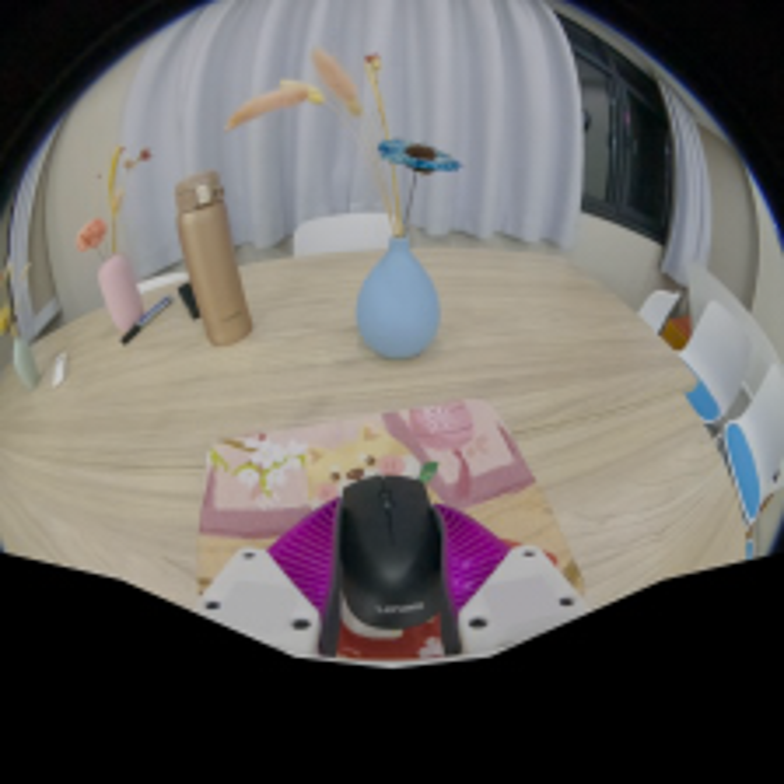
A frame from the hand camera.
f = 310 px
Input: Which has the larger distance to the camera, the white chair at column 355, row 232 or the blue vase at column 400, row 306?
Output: white chair
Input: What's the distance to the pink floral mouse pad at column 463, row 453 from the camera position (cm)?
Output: 23.9
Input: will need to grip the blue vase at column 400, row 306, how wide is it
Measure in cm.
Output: 7.3
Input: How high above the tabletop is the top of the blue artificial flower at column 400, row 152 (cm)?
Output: 21.7
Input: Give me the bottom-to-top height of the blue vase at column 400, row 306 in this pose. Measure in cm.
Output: 11.9
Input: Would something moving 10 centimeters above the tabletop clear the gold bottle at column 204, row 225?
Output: no
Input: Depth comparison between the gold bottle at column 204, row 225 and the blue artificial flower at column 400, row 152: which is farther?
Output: gold bottle
